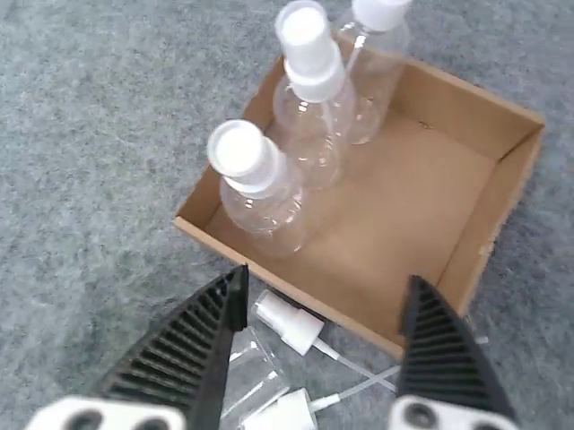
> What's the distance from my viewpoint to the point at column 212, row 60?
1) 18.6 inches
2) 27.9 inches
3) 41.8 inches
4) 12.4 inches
4) 12.4 inches
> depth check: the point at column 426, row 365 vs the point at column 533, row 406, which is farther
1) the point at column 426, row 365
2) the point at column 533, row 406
2) the point at column 533, row 406
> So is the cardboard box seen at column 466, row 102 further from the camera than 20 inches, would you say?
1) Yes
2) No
2) No
